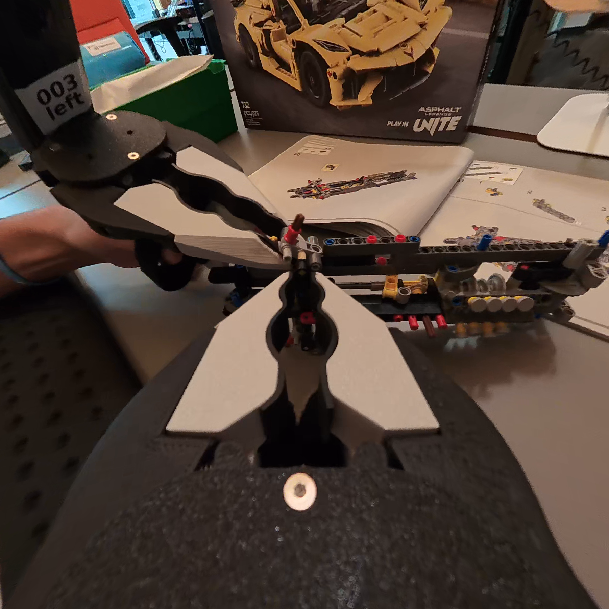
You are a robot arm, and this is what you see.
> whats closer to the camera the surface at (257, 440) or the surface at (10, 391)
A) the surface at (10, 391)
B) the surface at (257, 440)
B
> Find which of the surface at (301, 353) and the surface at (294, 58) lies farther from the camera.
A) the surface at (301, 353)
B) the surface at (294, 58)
B
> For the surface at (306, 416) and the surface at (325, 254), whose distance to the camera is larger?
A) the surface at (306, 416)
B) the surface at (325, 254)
A
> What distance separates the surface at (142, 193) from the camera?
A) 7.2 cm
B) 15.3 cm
B
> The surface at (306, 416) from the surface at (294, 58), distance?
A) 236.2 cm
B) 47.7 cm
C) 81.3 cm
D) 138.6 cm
B
